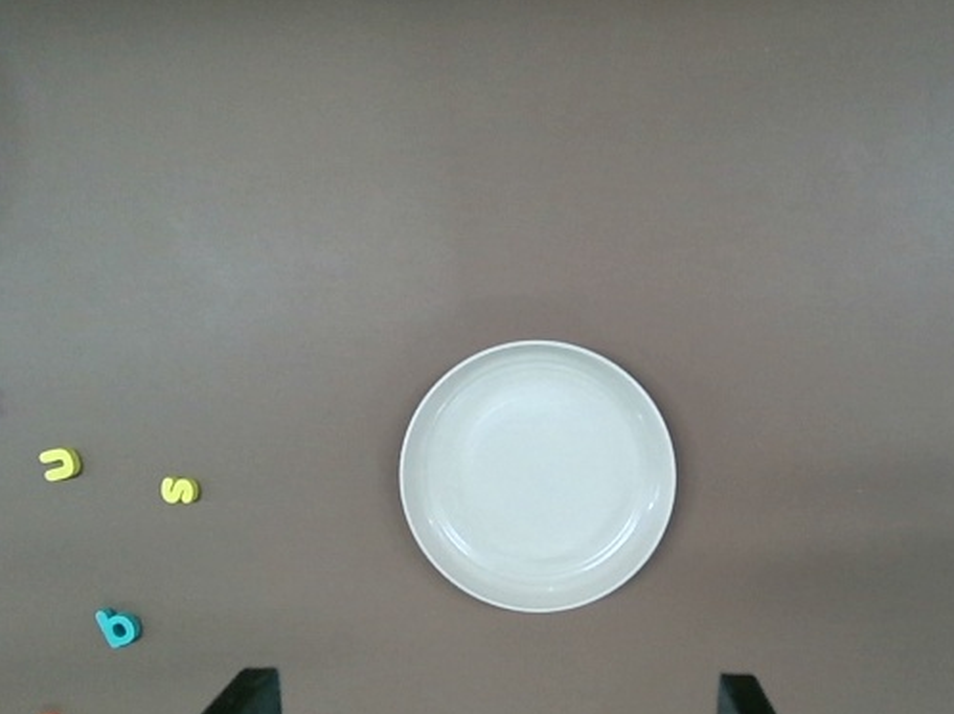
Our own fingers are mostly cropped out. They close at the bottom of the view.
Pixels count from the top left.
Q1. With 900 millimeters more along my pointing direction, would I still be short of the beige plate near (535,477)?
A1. no

